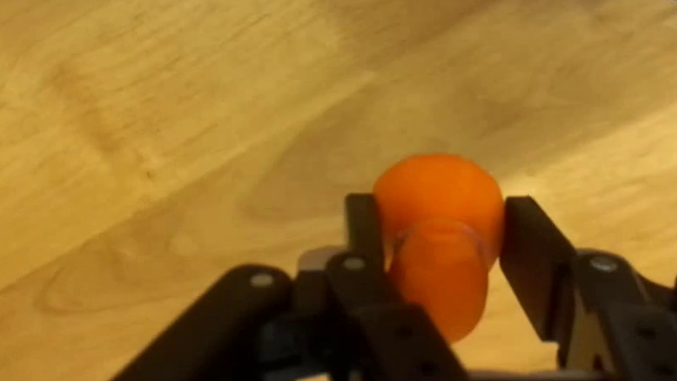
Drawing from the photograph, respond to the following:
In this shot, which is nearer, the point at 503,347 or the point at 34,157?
the point at 34,157

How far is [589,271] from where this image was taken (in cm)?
12.4

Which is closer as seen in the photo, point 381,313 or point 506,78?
point 381,313

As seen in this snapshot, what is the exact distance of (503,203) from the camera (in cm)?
16.7

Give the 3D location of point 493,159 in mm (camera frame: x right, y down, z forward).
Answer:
(69, -14, 278)

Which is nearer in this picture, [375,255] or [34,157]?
[375,255]

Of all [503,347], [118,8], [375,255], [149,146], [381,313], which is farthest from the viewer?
[503,347]

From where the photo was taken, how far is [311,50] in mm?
250

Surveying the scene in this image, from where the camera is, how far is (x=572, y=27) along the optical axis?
0.240 m

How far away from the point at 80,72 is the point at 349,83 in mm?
115

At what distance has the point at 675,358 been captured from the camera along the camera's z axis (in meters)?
0.092

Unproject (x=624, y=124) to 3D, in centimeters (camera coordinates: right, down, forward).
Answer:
(12.1, -2.8, 26.4)

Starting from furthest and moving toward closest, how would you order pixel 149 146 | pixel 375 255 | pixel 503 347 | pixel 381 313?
pixel 503 347 → pixel 149 146 → pixel 375 255 → pixel 381 313

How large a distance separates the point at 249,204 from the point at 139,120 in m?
0.065

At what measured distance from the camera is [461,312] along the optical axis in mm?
146

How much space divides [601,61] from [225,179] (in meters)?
0.171

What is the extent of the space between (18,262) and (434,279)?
26.8 cm

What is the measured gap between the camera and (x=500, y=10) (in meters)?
0.237

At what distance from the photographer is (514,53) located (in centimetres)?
24.7

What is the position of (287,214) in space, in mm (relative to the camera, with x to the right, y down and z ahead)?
(-25, 12, 301)

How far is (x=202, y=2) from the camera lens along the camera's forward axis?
240 millimetres

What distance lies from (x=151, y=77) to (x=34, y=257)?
0.440 feet

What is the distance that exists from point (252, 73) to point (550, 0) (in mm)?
121
